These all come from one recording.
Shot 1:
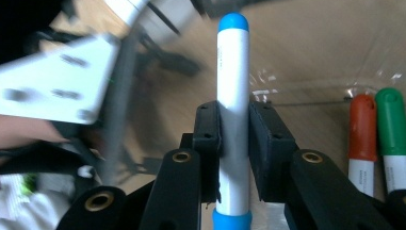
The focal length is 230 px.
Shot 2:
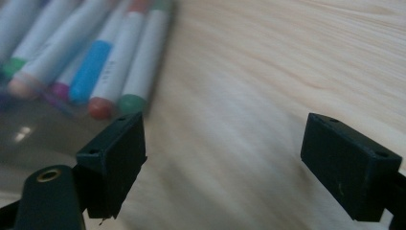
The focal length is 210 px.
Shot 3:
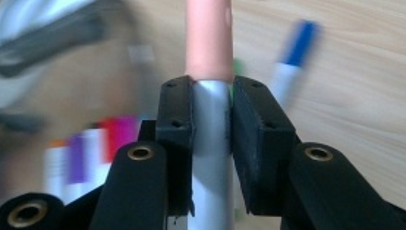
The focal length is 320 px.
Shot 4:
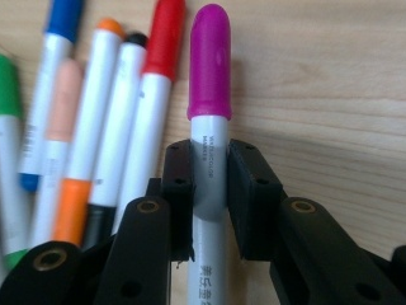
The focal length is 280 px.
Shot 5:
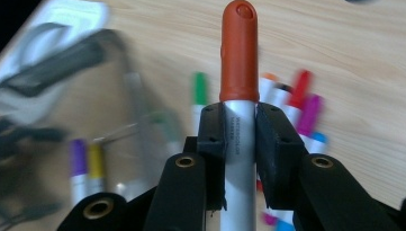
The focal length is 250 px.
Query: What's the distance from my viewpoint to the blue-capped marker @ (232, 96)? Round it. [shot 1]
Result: 10 centimetres
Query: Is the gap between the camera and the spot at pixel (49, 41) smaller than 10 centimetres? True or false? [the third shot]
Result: false
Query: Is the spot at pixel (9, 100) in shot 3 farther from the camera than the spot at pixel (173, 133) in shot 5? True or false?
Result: true
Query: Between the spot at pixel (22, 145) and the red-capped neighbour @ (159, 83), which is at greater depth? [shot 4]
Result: the spot at pixel (22, 145)
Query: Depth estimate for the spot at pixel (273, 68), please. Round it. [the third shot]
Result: 28 centimetres
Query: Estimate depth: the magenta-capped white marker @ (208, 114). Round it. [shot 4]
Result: 10 centimetres
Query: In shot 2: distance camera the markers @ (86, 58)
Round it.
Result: 15 centimetres
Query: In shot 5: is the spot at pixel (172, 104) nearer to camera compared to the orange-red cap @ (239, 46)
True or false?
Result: false
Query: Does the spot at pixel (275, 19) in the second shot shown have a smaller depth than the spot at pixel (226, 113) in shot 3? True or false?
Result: false
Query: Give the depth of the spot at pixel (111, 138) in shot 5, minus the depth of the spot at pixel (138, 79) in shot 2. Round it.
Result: 19 centimetres
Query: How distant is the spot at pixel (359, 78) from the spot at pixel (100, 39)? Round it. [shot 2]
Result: 18 centimetres
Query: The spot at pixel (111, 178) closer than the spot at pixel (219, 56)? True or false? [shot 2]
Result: true
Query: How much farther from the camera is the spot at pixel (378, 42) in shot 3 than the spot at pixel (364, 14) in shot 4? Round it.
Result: 13 centimetres
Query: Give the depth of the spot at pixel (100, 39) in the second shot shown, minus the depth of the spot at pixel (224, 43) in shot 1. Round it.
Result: 5 centimetres
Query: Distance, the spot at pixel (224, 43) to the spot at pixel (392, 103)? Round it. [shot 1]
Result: 13 centimetres
